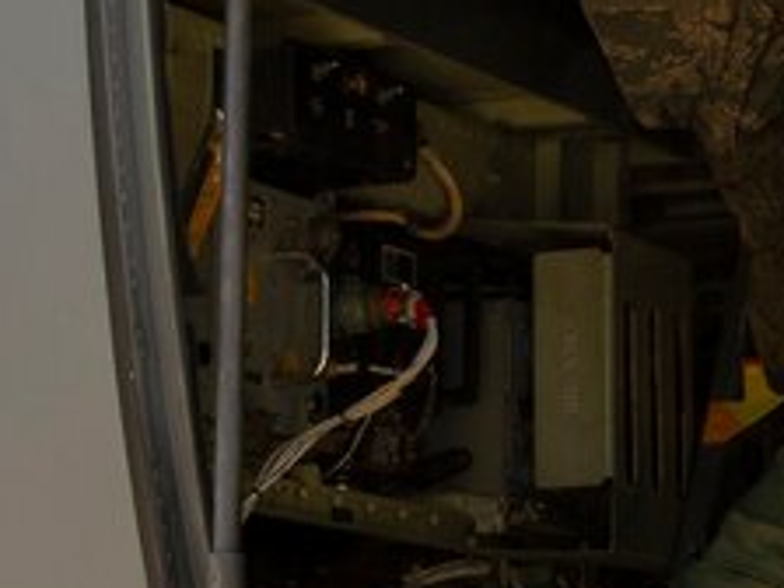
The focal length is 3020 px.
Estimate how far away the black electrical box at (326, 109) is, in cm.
367.2
